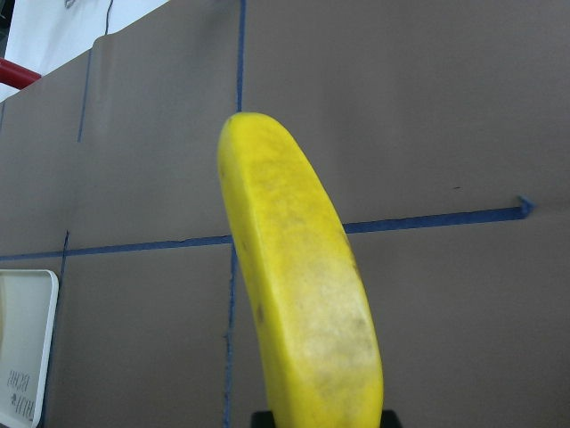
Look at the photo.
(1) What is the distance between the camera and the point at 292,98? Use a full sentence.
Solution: From the lens, the point at 292,98 is about 48.1 cm away.
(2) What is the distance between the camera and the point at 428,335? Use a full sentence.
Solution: From the lens, the point at 428,335 is about 34.6 cm away.
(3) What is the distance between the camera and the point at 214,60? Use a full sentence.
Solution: From the lens, the point at 214,60 is about 57.7 cm away.
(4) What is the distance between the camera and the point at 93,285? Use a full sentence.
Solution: From the lens, the point at 93,285 is about 65.1 cm away.
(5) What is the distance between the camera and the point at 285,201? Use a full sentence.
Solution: From the lens, the point at 285,201 is about 14.4 cm away.
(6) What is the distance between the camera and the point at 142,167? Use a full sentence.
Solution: From the lens, the point at 142,167 is about 63.0 cm away.
